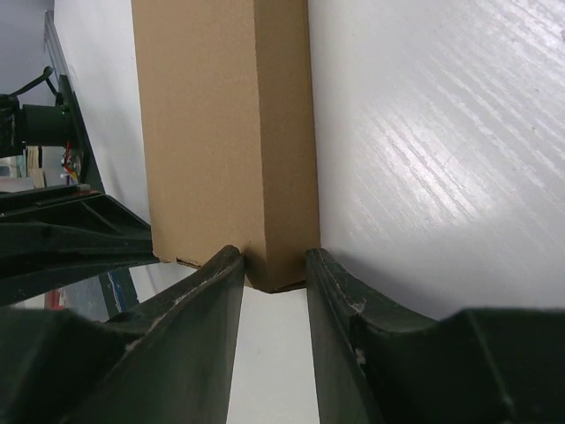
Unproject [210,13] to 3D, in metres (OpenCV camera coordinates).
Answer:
(-0.032, -0.089, 0.157)

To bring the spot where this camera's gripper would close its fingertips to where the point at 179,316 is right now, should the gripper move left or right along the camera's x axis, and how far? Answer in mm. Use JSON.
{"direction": "left", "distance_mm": 18}

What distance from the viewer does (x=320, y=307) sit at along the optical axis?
0.108 metres

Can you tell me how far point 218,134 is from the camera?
16.0 cm

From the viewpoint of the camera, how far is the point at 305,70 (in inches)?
5.76

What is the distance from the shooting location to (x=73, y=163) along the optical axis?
545 millimetres

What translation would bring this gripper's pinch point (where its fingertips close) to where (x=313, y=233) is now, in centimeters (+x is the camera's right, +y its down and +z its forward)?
(1.7, -0.8, 0.1)

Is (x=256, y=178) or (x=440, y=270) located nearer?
(x=440, y=270)

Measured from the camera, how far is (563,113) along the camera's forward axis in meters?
0.088

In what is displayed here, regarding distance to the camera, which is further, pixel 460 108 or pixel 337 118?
pixel 337 118

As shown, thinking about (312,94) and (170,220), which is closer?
(312,94)

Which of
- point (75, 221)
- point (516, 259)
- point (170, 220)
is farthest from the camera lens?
point (75, 221)

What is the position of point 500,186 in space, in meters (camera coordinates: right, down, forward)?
(0.065, -0.007, 0.100)

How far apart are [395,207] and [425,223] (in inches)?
0.50

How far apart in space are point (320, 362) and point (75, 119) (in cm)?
55.3

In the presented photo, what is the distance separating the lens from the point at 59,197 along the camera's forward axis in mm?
258

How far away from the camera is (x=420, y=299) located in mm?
123

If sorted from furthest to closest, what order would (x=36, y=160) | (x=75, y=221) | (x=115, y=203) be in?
(x=36, y=160) > (x=115, y=203) > (x=75, y=221)

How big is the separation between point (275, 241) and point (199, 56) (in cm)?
9.9

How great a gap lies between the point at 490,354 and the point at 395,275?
4.01 inches

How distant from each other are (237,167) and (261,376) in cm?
13.1

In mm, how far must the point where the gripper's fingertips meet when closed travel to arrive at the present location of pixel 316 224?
22

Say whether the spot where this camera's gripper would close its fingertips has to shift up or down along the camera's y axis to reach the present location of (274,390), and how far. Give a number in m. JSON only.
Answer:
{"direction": "down", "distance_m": 0.085}

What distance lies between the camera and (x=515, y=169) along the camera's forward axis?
9.7cm

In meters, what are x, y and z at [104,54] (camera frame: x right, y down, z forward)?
(-0.203, -0.179, 0.396)

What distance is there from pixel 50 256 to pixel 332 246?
19.3 cm

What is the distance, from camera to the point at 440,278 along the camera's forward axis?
0.117 metres
